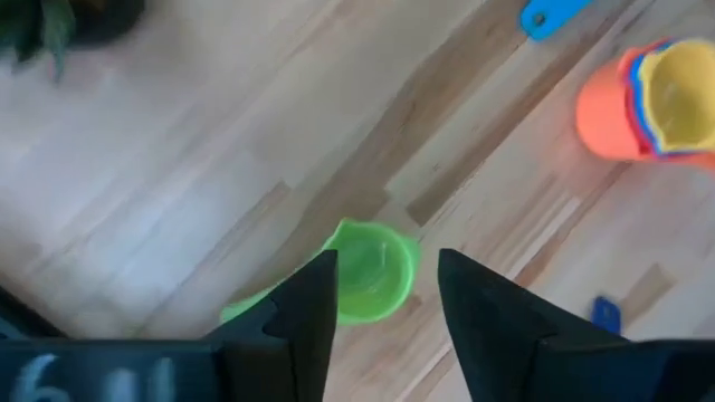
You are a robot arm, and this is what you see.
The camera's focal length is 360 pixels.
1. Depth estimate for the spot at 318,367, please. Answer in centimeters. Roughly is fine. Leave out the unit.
8
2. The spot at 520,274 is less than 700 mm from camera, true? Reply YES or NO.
YES.
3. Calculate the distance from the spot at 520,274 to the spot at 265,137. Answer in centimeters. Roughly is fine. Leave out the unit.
23
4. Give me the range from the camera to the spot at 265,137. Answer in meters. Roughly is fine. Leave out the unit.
0.25
